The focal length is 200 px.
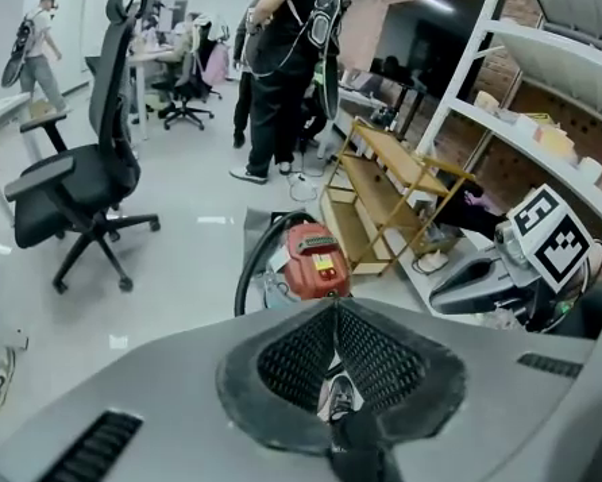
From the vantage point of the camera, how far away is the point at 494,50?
0.456 m

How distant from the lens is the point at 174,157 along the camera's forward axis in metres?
1.601

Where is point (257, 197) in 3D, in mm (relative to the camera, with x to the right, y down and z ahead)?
(-328, -310, 1495)

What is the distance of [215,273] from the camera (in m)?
1.057

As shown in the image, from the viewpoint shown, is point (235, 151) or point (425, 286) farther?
point (235, 151)

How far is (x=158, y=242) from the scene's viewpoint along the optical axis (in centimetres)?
108.2

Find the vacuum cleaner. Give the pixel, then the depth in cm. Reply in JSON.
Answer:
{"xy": [315, 258], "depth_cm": 68.4}

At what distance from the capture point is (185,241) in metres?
1.135

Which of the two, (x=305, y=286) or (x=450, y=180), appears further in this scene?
(x=450, y=180)

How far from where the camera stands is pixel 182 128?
1955 mm

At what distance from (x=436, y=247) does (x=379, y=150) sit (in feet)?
2.195

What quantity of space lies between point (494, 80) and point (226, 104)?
341.7cm

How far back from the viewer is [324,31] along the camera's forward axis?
79.7 cm

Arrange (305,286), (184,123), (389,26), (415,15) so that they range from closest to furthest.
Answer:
(305,286) → (415,15) → (389,26) → (184,123)

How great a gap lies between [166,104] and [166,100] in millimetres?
52

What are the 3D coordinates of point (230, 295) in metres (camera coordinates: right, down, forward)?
(-0.343, 0.265, 1.005)

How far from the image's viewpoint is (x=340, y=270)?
0.687 metres

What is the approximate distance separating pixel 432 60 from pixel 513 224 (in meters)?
1.462
